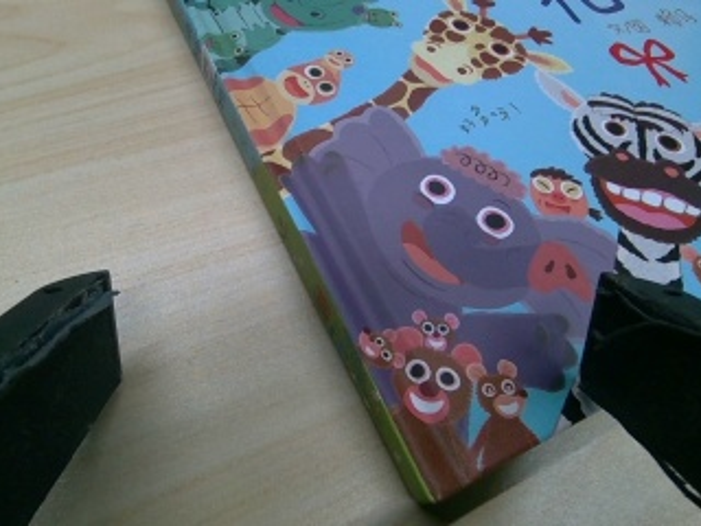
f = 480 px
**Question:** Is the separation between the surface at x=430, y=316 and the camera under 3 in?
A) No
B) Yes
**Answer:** A) No

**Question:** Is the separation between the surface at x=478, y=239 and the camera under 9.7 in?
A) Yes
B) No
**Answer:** A) Yes

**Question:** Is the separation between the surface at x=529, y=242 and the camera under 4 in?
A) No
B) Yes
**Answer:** A) No

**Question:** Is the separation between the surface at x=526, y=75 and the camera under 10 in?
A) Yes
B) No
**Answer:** A) Yes

